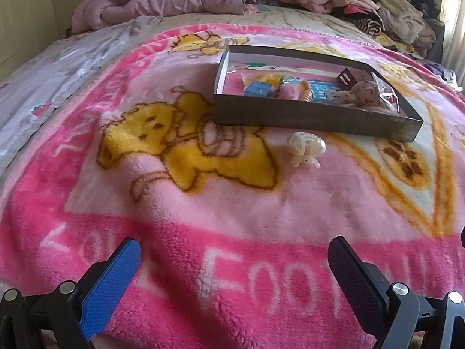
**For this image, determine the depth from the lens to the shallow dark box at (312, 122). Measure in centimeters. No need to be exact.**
26 cm

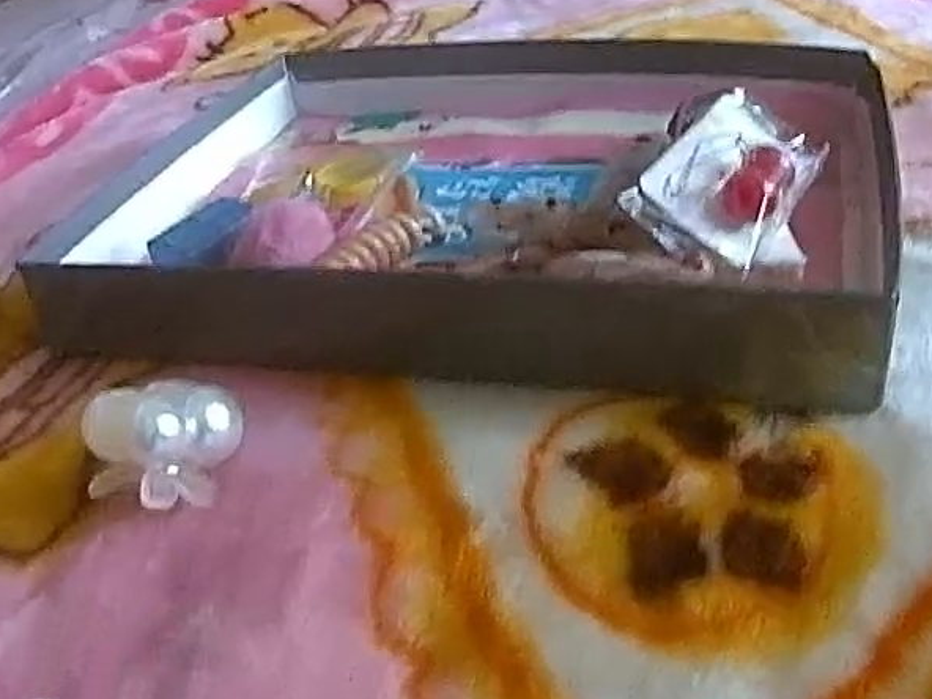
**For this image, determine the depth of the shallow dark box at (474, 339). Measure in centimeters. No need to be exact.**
28 cm

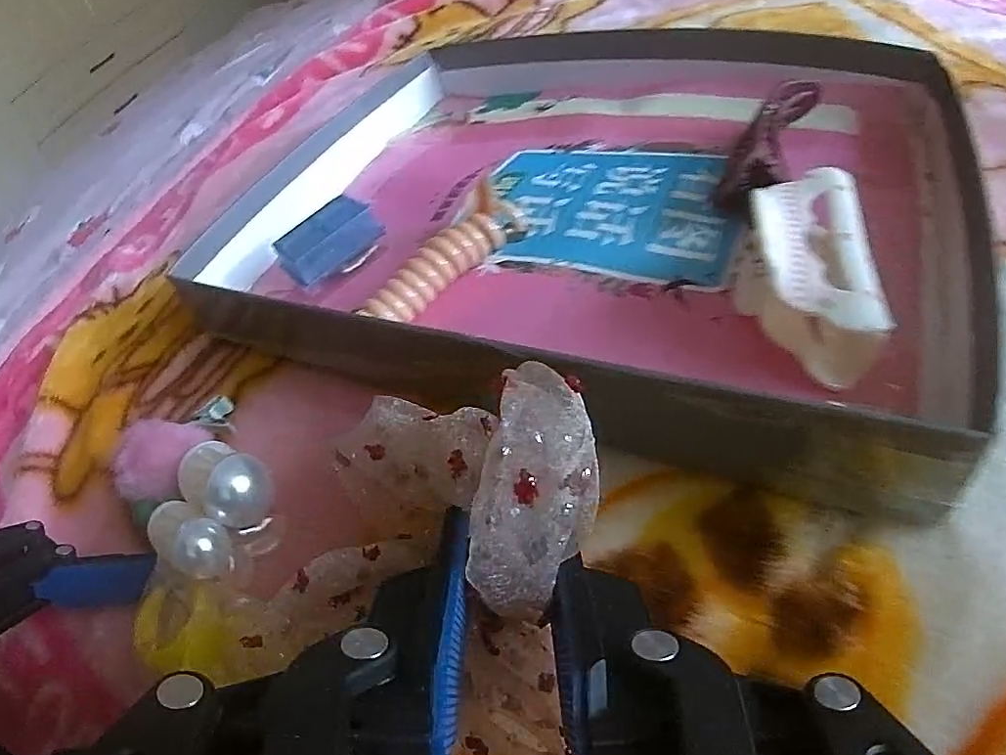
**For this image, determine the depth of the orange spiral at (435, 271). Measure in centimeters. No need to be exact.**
21 cm

